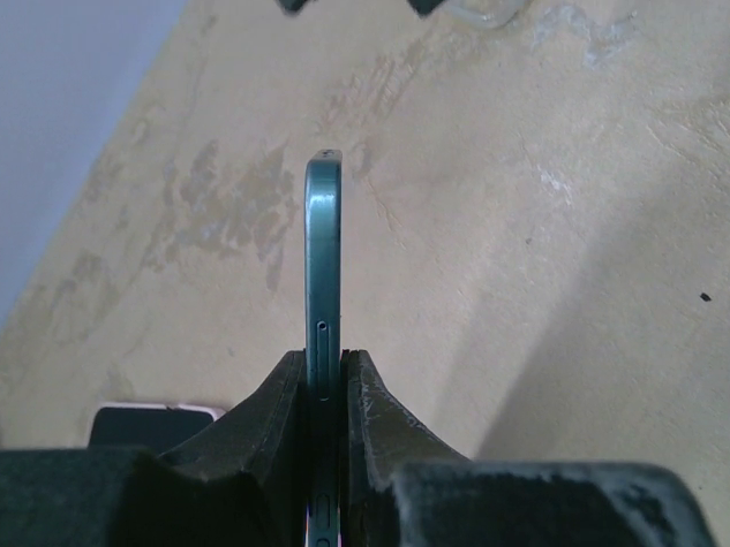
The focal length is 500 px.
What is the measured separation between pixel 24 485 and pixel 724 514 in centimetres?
23.8

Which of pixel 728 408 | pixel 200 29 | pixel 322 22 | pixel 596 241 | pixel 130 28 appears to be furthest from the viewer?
pixel 130 28

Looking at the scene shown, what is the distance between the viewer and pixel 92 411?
411 millimetres

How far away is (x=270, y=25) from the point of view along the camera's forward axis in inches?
17.15

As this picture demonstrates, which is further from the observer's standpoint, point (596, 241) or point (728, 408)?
point (596, 241)

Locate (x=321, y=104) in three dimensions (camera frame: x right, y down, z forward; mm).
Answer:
(-33, -127, 373)

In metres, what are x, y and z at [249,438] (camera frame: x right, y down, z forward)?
(-0.019, 0.027, 0.081)

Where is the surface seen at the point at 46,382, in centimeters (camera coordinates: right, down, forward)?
(-30.5, 10.5, 46.4)

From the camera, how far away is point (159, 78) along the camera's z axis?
51.5 cm

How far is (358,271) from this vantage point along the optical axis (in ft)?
1.02

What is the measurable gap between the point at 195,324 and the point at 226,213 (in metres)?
0.09

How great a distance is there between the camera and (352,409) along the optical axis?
9.8cm

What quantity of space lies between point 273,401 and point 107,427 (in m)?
0.34

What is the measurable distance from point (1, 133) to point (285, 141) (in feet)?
1.11

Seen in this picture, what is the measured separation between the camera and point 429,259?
0.941 ft

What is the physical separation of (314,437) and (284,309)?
0.23 m

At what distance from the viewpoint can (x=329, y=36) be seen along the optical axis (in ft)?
1.28

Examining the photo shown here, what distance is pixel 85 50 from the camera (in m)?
0.52

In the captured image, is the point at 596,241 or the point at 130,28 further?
the point at 130,28

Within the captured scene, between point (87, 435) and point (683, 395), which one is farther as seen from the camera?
point (87, 435)

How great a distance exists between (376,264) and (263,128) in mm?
171

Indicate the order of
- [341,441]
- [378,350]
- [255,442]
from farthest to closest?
[378,350], [341,441], [255,442]

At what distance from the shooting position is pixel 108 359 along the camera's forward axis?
42.1 cm
